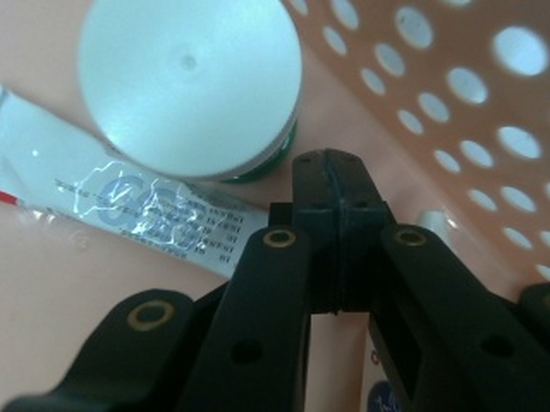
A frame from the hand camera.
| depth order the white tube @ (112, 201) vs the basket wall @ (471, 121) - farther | the white tube |
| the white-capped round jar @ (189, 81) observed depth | 0.067 metres |
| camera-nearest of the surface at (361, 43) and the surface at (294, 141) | the surface at (361, 43) |
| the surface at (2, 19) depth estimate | 0.123 metres |
